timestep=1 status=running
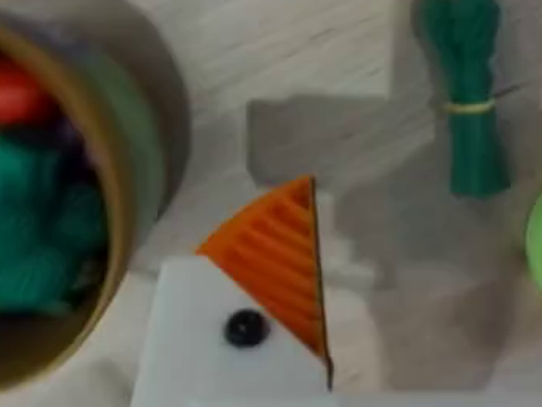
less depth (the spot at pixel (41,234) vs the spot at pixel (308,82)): The spot at pixel (41,234).
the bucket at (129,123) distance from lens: 21.8cm.
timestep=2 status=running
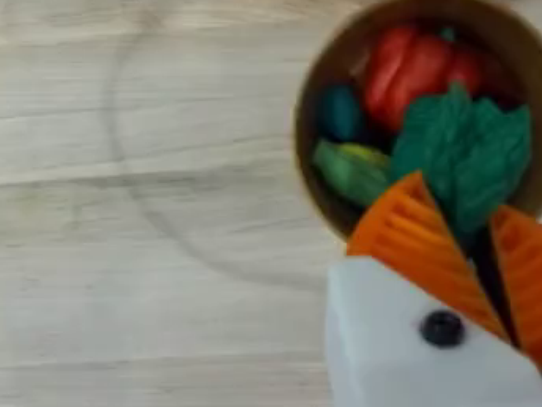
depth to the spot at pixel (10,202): 42.6cm.
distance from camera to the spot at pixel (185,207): 40.6cm.
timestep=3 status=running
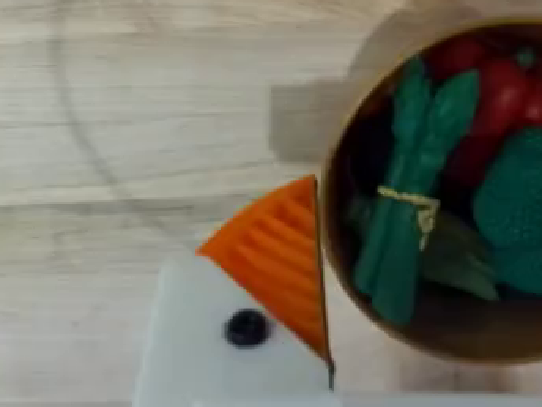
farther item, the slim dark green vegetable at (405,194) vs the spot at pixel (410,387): The spot at pixel (410,387).
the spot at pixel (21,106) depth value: 33.3cm.
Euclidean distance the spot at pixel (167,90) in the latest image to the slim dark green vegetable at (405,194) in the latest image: 15.8cm.
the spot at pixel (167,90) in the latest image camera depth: 31.6cm.
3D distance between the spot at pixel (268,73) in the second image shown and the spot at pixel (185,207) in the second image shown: 10.9cm.
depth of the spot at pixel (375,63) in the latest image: 29.1cm.
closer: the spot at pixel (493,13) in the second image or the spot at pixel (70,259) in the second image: The spot at pixel (493,13) in the second image.
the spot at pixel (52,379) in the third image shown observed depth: 39.0cm.
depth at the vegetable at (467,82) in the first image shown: 24.2cm.
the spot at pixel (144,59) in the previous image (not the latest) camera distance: 39.0cm.
